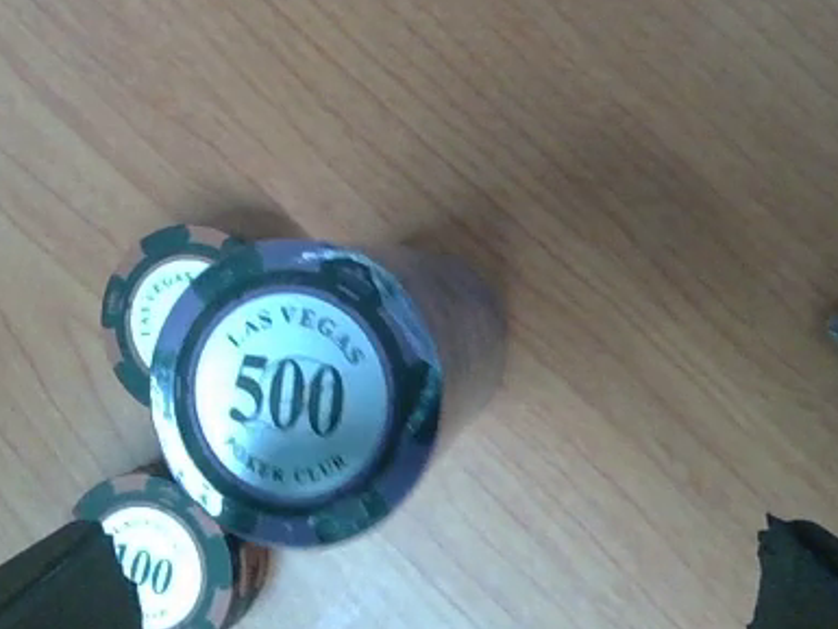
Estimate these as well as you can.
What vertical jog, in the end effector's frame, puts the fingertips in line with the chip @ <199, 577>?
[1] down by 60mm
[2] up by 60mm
1
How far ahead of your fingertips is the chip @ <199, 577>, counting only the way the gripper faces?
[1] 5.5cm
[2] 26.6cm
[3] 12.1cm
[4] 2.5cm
1
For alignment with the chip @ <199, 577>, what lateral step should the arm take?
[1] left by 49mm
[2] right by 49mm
1
